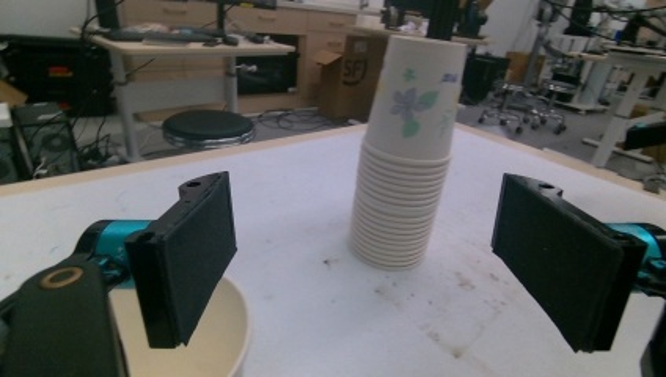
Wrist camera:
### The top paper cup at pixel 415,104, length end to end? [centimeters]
Roughly 7.9 cm at its longest.

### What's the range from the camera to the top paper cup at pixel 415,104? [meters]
Maybe 0.231 m.

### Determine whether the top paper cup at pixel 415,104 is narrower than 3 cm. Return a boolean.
false

